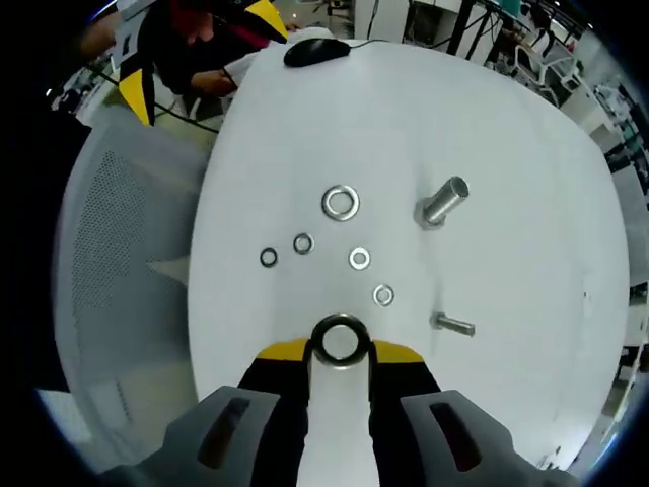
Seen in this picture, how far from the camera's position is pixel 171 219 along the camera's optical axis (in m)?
0.196

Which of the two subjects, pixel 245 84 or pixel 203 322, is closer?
pixel 203 322

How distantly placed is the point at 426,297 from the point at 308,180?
0.531ft

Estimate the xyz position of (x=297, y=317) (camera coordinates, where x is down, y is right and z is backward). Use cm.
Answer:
(6.2, -3.2, -18.6)

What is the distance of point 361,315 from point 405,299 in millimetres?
42

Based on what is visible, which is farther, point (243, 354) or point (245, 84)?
point (245, 84)

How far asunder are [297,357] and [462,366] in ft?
0.607

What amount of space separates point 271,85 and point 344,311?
32.4 centimetres

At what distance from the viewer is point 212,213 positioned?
0.212 m

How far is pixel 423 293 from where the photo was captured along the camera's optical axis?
18.3 cm

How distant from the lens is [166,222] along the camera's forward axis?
19.0 cm

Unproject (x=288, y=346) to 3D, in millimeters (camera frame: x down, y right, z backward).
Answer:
(47, -21, -94)

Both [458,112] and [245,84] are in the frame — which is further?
[245,84]

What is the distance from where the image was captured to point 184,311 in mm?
200

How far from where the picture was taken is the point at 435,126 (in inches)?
8.55

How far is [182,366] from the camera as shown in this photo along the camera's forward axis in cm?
18.3

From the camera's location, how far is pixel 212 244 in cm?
20.5
